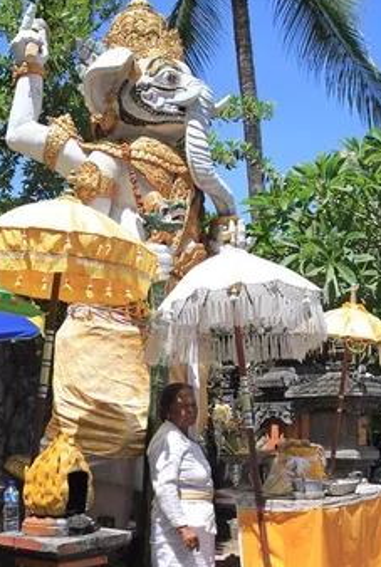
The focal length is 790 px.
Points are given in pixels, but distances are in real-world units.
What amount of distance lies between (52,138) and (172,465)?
2.81 meters

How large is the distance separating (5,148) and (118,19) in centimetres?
249

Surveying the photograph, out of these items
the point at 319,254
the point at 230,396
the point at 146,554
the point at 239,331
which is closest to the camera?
the point at 239,331

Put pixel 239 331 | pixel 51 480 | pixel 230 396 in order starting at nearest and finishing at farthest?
pixel 51 480 < pixel 239 331 < pixel 230 396

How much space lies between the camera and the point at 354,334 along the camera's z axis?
19.8 feet

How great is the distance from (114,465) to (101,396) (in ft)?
2.25

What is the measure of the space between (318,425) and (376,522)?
298 centimetres

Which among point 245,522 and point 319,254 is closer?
point 245,522

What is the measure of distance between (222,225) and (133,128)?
111cm

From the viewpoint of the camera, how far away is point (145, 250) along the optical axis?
14.9ft

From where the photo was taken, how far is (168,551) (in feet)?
14.0

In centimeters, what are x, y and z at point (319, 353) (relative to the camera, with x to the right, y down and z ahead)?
(127, 69, 787)

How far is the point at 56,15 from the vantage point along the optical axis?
8466 mm

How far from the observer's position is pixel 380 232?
810 cm

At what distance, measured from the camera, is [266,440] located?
8.11 metres

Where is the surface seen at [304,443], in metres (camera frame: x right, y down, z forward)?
(0.76, 1.08, 5.32)

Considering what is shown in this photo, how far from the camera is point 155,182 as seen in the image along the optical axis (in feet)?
20.6

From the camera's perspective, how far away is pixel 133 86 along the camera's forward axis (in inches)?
255

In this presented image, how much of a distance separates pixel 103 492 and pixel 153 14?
398 centimetres

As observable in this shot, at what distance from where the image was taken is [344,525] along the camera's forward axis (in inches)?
182

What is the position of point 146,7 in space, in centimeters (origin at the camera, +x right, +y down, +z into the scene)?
(-38, -233, 685)

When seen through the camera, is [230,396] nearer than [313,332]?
No

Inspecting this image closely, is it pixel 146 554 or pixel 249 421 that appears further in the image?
pixel 146 554
